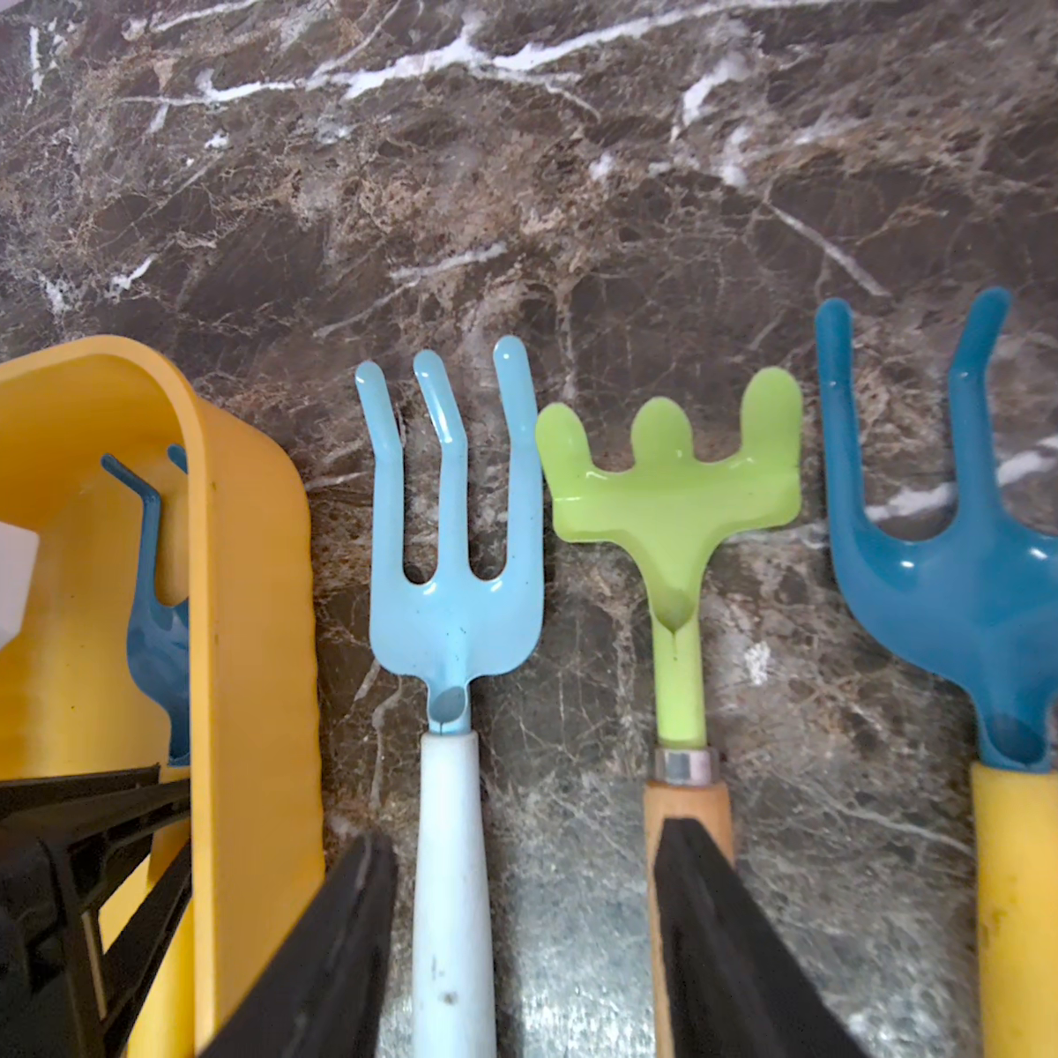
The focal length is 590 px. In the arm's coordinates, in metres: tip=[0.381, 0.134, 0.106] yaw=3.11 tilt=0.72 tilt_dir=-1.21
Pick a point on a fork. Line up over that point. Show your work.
Fork: at (454, 629)
Spot straight below the gripper: (609, 766)
Error right in the picture ≈ -0.047 m
Error up in the picture ≈ 0.039 m
Picture right, in the arm's axes = (cos(yaw), sin(yaw)) = (cos(3.11), sin(3.11)) = (-1.000, 0.032)
Picture up, in the arm's axes = (-sin(yaw), cos(yaw)) = (-0.032, -1.000)
Move = error right * picture right + error up * picture up = -0.047 * (-1.000, 0.032) + 0.039 * (-0.032, -1.000) = (0.046, -0.041) m
New position = tip + move = (0.381, 0.134) + (0.046, -0.041) = (0.427, 0.093) m
Distance to move = sqrt(0.046^2 + (-0.041)^2) = 0.062 m
Lined up before moving (within 0.02 m)? 0.062 >= 0.02, so no
